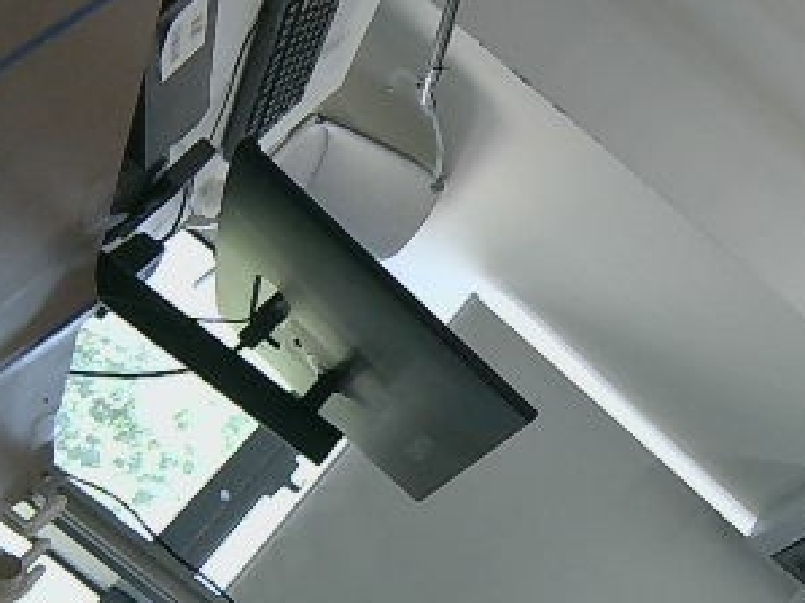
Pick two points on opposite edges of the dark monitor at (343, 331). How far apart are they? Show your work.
Actual span ≈ 31.0 cm
Edges: (222, 216), (475, 458)
Span in the image = √((475 − 222)² + (458 − 216)²) = 350 px
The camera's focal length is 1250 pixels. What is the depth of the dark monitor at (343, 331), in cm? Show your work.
Distance from the camera = focal length × actual span ÷ span in the image = 1250 × 31.0 ÷ 350 = 110.7 cm
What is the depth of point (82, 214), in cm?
88.3
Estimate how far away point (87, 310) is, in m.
1.04
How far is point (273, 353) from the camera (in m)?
1.32
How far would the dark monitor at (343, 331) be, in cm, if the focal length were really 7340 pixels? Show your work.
Distance from the camera = focal length × actual span ÷ span in the image = 7340 × 31.0 ÷ 350 = 650.1 cm
